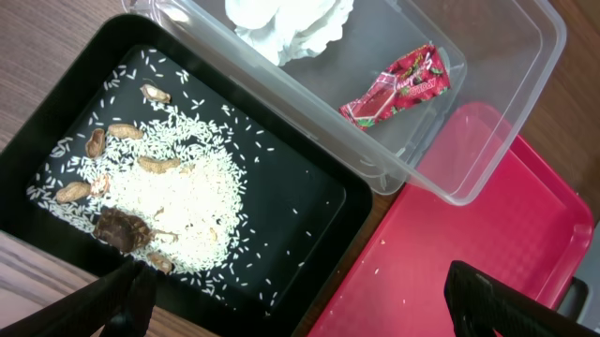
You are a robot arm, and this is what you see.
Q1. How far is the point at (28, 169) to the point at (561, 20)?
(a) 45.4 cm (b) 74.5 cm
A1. a

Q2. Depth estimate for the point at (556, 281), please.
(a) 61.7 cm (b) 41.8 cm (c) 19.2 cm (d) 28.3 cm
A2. b

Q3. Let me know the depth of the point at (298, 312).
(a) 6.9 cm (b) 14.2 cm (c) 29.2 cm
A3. c

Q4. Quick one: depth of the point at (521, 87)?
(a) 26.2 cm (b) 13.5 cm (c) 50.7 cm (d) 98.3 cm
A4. a

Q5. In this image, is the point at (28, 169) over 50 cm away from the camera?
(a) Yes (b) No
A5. b

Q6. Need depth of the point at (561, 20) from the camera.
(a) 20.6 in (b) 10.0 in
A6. b

